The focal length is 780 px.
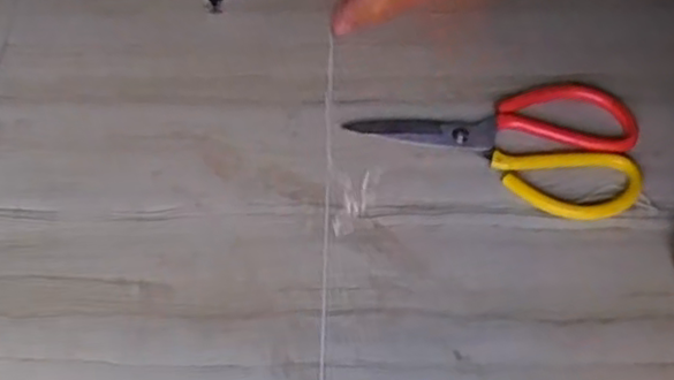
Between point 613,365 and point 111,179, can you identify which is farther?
point 111,179

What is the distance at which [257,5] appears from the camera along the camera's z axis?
0.621 metres

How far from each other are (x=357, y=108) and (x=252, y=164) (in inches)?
3.48

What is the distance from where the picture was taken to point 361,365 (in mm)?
482

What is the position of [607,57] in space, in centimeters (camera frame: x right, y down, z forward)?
(21.2, -10.4, 60.6)

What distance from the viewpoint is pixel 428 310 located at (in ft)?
1.636

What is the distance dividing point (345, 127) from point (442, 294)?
0.140 meters

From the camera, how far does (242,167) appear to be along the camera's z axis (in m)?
0.551

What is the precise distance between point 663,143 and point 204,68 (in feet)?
1.122

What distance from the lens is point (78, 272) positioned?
0.513 metres

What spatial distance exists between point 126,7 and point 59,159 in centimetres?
14.5

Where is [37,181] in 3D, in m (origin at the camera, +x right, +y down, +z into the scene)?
(-0.209, -0.006, 0.545)

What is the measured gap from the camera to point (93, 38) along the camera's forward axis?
606mm

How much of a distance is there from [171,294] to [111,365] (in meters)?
0.056

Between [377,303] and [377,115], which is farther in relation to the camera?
[377,115]

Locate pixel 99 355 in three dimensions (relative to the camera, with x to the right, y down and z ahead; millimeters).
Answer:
(-147, 102, 488)

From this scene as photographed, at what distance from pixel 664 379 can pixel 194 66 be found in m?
0.390

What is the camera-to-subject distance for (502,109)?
55.9cm

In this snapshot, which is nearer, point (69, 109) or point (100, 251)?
point (100, 251)

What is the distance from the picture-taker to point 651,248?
0.517 meters

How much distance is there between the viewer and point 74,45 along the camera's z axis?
0.602 m
